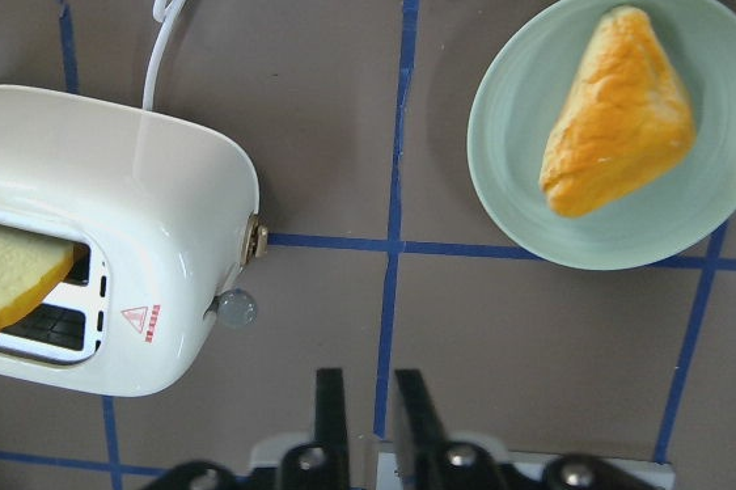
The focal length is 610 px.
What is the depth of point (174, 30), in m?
0.431
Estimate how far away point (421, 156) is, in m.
0.447
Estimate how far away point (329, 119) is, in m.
0.443
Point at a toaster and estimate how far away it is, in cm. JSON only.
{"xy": [152, 191], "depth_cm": 33.2}
